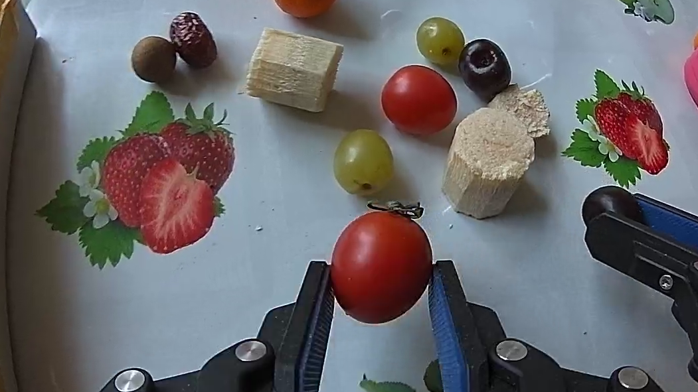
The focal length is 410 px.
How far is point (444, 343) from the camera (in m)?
0.092
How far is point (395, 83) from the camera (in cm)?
17.0
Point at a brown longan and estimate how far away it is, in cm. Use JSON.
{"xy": [153, 56], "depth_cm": 15.4}
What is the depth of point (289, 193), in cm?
16.2
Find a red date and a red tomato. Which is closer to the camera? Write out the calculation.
Red date: pixel (192, 38), depth ~ 16.1 cm
Red tomato: pixel (381, 266), depth ~ 10.8 cm
Comparison: 10.8 < 16.1
Answer: red tomato
